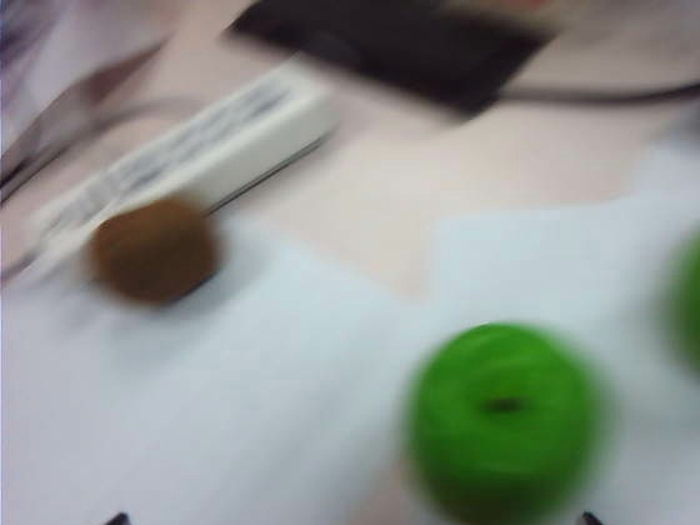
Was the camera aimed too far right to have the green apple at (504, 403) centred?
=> no
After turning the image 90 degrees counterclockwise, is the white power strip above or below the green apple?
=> below
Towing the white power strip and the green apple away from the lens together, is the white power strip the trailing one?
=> no
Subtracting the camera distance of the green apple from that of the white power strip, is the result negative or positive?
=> positive
